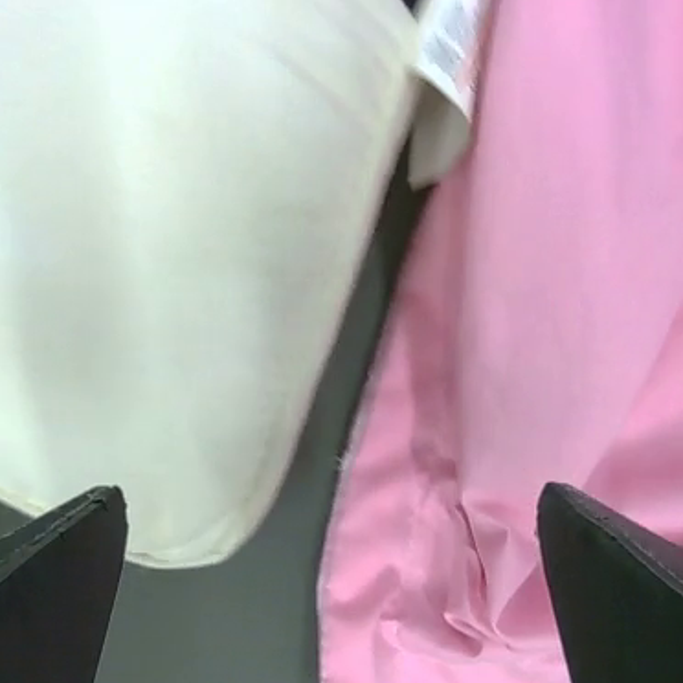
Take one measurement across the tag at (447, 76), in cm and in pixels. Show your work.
Real size ≈ 1.7 cm
Edge pixels: (415, 71), (477, 81)
Size in the image = √((477 − 415)² + (81 − 71)²) = 63 px
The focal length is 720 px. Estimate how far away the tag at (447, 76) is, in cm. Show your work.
Distance = focal length × real size / size in the image = 720 × 1.7 / 63 = 19.4 cm
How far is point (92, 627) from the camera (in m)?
0.130
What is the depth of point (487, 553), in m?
0.247
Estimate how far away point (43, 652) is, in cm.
10.9
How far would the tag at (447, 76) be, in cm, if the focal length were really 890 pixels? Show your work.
Distance = focal length × real size / size in the image = 890 × 1.7 / 63 = 24.0 cm
